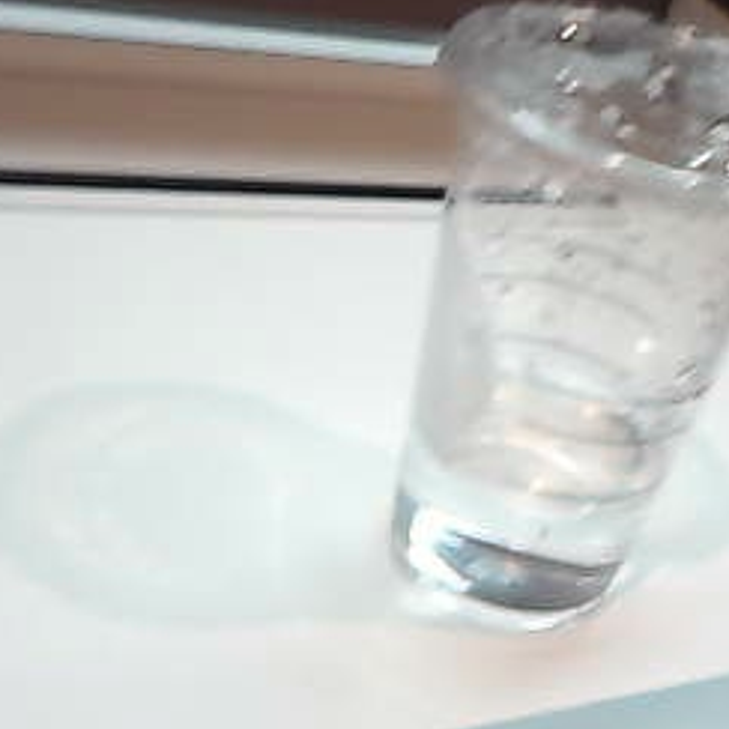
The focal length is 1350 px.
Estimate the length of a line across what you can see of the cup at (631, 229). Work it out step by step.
True size ≈ 15.3 cm
Opposite edges: (593, 606), (653, 20)
Apparent size = √((653 - 593)² + (606 - 20)²) = 589 px
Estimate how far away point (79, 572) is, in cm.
33.6
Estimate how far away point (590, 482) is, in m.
0.329
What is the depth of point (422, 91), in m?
0.652
